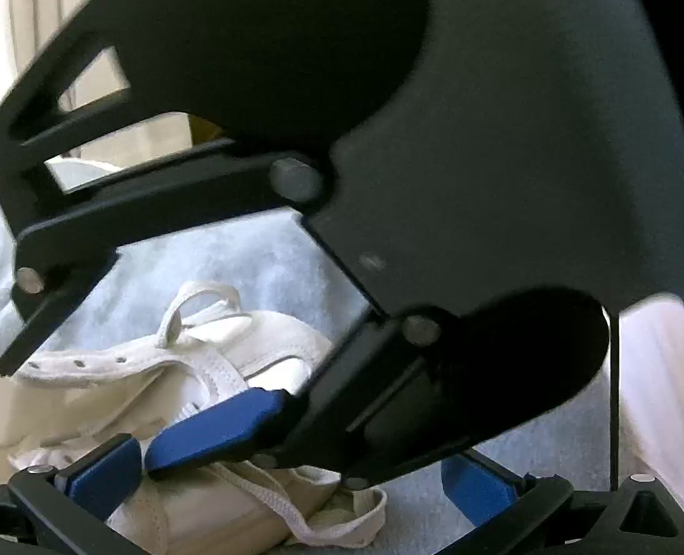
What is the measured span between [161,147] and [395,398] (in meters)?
0.547

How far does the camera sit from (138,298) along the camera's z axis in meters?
0.309

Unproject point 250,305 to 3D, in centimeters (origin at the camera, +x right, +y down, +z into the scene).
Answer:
(-6.1, 1.8, 30.5)

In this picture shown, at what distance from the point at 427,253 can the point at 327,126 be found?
0.084 ft

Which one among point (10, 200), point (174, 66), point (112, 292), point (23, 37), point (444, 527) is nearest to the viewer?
point (174, 66)

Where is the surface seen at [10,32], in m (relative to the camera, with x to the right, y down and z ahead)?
(-0.383, -0.319, 0.399)

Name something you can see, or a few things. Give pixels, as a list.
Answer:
- flat white lace [327,522]

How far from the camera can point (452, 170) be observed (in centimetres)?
6.6

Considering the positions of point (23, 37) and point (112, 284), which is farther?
point (23, 37)

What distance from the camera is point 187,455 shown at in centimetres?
12.8

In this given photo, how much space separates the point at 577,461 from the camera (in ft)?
0.781

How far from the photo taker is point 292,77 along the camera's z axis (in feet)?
0.206

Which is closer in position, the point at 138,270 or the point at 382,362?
the point at 382,362

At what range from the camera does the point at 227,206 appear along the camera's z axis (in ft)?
0.255

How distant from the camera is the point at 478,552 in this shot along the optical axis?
0.066 meters

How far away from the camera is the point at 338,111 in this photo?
6.5 centimetres

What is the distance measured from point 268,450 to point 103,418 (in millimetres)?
81

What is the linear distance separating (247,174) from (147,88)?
0.022 metres
